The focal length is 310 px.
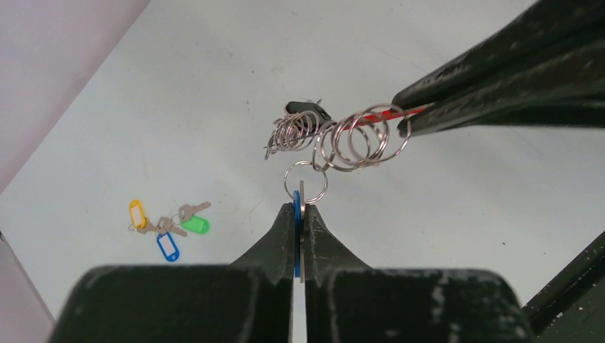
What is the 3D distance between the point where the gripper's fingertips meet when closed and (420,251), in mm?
275

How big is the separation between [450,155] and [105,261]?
1.768ft

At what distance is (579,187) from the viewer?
0.34 metres

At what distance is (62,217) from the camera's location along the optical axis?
20.77 inches

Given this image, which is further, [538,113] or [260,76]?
[260,76]

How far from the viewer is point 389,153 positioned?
1.290 feet

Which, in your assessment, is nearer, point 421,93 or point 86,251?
point 421,93

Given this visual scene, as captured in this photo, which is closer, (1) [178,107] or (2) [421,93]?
(2) [421,93]

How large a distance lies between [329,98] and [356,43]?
0.277ft

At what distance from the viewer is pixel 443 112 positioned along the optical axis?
0.332ft

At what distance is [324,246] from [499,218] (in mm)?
343

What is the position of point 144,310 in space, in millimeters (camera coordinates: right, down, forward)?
(-16, 14, 31)

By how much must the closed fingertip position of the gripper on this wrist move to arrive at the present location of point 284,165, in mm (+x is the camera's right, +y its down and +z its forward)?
(-27, -28, 281)

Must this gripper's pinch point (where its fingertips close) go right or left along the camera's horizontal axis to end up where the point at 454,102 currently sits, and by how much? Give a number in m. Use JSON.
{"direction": "right", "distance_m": 0.050}

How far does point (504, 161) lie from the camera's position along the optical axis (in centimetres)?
35.8

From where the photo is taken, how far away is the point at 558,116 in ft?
0.37

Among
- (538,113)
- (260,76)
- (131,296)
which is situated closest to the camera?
(131,296)

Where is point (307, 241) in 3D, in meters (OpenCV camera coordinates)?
(0.001, 0.022, 0.097)

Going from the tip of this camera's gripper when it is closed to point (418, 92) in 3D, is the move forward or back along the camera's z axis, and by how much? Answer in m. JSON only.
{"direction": "back", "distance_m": 0.043}

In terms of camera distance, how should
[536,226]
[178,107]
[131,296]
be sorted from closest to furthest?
[131,296], [536,226], [178,107]

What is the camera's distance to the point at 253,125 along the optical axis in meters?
0.45

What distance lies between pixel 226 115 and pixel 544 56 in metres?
0.43

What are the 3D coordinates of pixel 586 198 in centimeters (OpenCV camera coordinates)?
(30.9, 2.9, 33.4)

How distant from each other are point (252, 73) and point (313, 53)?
9.6cm

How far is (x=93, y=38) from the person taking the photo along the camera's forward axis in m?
0.51

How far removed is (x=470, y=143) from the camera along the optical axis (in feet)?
1.21

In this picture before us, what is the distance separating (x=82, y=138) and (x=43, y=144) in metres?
0.09
